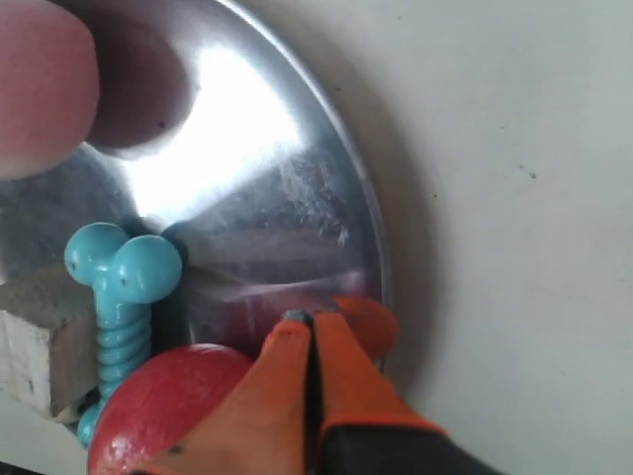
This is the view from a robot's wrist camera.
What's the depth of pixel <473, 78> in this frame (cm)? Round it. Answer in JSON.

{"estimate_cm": 17}

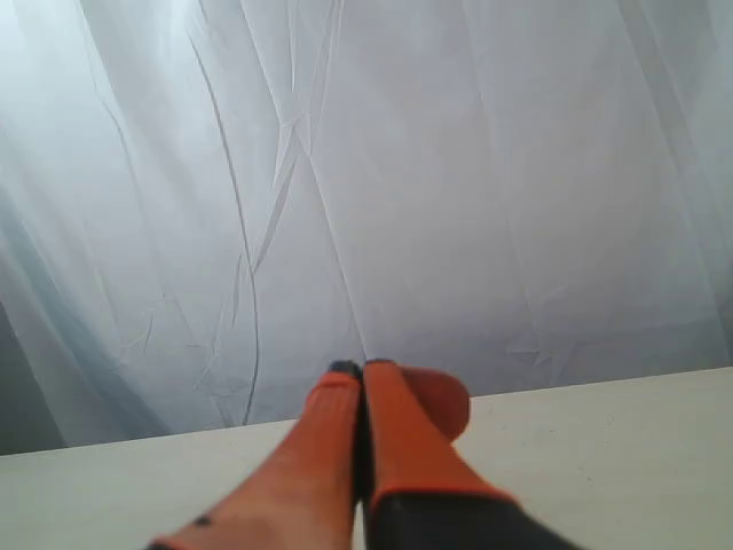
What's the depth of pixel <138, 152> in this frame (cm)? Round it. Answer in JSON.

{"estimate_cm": 87}

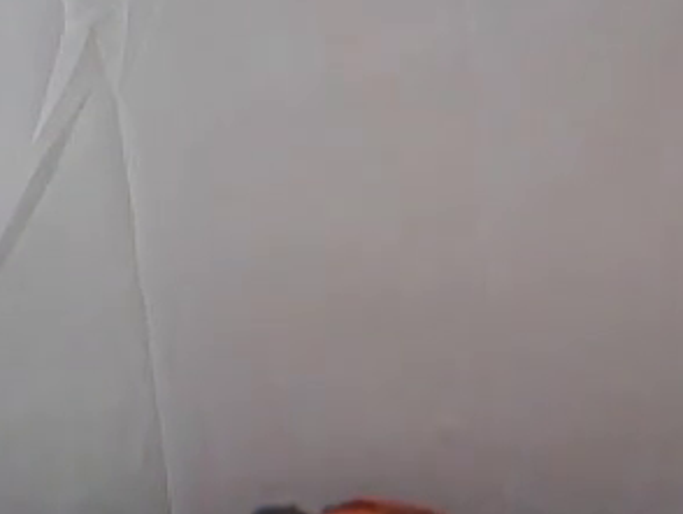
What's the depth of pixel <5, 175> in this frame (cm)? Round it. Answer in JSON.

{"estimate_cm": 84}

